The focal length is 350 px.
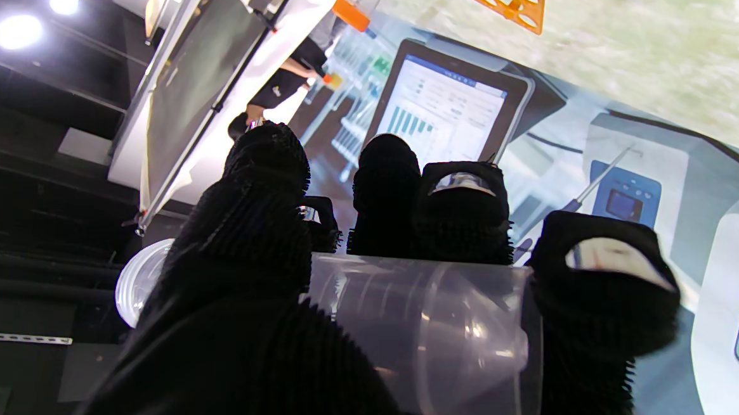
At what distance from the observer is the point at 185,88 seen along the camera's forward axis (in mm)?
1927

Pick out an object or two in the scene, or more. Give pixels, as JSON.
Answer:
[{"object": "tube", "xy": [416, 331]}]

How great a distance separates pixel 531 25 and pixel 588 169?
418 millimetres

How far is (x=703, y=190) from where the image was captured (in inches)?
18.91

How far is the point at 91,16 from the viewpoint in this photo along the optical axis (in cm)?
361.3

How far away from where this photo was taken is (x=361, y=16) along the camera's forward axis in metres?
0.29

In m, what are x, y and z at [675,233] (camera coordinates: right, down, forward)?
(0.436, 0.037, 0.482)

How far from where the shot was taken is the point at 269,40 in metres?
1.41

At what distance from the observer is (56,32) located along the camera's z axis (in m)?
3.45

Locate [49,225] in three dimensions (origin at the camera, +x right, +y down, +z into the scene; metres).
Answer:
(-3.013, 0.168, 3.272)

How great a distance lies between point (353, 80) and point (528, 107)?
0.51 m

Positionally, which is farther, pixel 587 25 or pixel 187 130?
pixel 187 130

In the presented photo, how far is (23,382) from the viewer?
2.11 meters

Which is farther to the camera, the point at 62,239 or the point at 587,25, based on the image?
the point at 62,239

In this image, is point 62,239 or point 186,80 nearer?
point 186,80

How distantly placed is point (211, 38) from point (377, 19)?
1416 mm

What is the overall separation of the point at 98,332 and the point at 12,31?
9.620 feet

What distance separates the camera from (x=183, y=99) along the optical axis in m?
1.87
